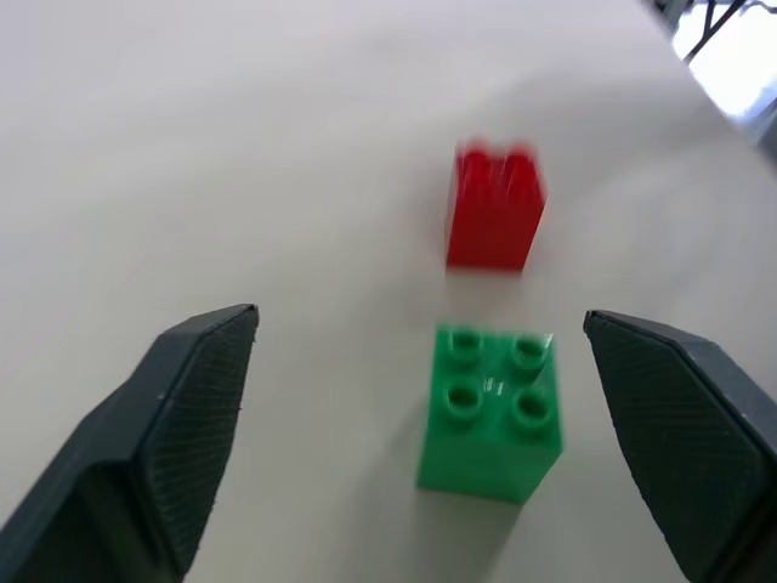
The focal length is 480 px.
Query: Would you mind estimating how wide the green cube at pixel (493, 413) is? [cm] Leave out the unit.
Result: 3.1
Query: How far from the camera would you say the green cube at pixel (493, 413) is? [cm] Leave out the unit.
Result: 11.2
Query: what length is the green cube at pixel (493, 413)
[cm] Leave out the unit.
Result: 4.5
